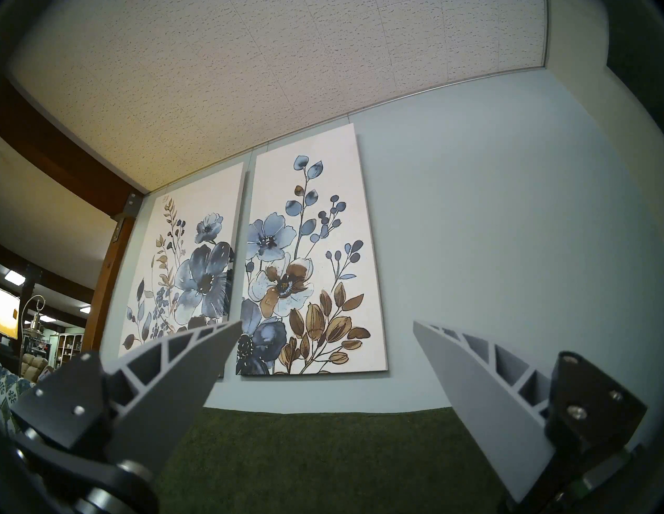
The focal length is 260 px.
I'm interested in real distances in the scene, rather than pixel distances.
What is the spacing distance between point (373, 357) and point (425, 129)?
3.590 feet

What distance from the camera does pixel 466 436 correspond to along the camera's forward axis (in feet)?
1.369

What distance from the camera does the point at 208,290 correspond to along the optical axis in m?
1.218

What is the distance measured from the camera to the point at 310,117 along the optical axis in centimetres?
149.1

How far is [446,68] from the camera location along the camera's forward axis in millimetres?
1232

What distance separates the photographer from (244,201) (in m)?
1.437

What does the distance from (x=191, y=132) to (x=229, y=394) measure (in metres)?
1.540

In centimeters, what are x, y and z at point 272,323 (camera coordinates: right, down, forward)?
(-24.3, 27.3, 102.9)

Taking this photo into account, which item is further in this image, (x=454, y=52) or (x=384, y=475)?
(x=454, y=52)

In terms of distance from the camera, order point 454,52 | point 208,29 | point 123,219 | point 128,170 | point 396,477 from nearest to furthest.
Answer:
point 396,477 < point 208,29 < point 454,52 < point 128,170 < point 123,219

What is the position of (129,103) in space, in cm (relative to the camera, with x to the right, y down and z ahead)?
(-120.9, -91.9, 125.1)

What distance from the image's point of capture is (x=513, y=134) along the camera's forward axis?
1.034 metres

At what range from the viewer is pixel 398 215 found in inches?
42.05

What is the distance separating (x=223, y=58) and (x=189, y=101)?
0.348 m

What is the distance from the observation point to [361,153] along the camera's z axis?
1283 mm

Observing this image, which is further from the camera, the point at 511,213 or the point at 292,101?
the point at 292,101

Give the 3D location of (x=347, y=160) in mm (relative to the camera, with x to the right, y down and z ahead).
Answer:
(80, -477, 1236)

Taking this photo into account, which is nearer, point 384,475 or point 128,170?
point 384,475

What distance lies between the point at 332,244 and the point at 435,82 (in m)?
1.123

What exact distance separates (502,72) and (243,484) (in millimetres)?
2055

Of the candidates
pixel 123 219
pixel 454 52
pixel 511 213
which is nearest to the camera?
pixel 511 213

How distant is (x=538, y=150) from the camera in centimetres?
96.4

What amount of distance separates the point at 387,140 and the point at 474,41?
72.0 centimetres
